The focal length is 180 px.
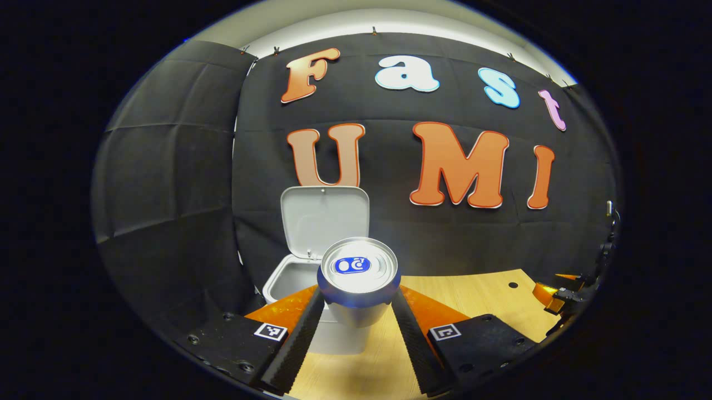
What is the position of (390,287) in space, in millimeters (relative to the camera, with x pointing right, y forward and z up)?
(23, 104, -64)

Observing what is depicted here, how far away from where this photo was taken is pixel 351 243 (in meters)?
0.12

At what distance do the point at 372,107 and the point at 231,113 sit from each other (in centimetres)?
68.1

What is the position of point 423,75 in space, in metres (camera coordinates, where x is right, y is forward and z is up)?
(0.233, 0.429, 0.496)

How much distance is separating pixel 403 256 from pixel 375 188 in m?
0.31

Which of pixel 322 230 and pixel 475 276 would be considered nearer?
pixel 322 230

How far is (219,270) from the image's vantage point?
607 millimetres

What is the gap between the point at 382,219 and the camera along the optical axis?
0.60 metres

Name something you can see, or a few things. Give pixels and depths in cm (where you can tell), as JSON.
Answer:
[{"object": "wooden desk", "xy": [479, 291], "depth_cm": 51.5}, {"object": "pop can", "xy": [359, 278], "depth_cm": 10.4}, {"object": "white garbage bin", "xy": [289, 283]}]

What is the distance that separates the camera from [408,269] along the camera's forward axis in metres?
0.64

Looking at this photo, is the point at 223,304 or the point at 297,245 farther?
the point at 223,304

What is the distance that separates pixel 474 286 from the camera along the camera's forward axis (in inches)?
21.67

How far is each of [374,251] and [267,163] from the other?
0.68 metres

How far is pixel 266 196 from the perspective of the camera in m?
0.68

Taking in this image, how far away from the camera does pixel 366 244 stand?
0.12 meters

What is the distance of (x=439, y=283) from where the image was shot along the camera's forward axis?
623mm

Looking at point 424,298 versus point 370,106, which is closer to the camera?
point 424,298
